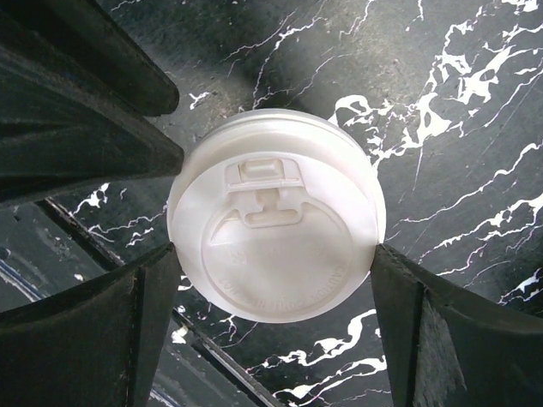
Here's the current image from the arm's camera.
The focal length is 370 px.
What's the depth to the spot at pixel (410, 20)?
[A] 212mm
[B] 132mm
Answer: [A]
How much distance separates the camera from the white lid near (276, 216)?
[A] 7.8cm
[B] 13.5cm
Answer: [B]
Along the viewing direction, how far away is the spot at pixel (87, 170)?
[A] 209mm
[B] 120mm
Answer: [B]
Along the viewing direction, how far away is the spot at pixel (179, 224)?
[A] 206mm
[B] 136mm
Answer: [B]
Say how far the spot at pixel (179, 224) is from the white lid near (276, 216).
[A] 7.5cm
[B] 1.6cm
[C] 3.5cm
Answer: [C]
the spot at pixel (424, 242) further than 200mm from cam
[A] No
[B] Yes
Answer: [B]
